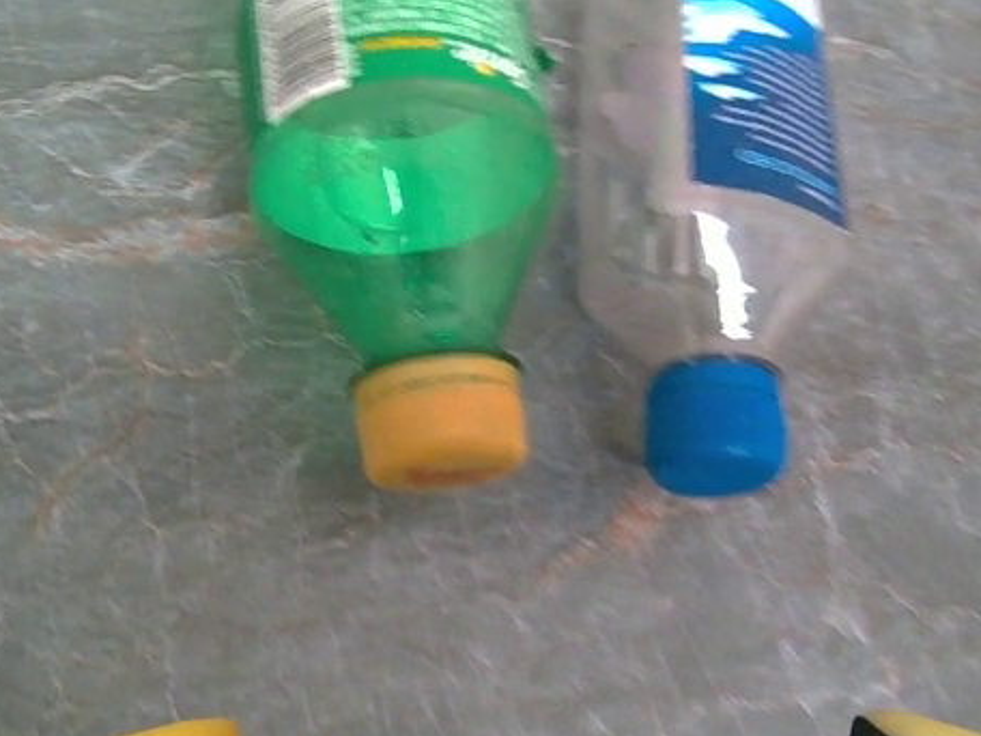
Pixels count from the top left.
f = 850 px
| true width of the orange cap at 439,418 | 3.0 cm |
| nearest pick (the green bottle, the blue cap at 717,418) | The green bottle |
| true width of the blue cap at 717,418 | 2.9 cm |
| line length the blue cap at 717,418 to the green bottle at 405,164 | 7.8 cm |
